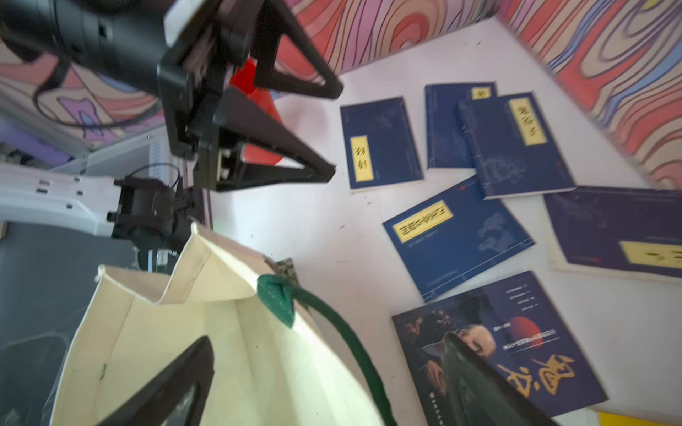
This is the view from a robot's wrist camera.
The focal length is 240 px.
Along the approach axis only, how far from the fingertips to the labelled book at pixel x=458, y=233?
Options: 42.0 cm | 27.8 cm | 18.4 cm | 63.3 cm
27.8 cm

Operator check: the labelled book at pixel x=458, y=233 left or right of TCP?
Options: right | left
right

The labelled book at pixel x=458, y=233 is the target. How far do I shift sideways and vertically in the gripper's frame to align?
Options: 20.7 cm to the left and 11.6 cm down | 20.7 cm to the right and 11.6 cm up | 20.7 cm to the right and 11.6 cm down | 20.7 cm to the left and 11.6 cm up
20.7 cm to the right and 11.6 cm down

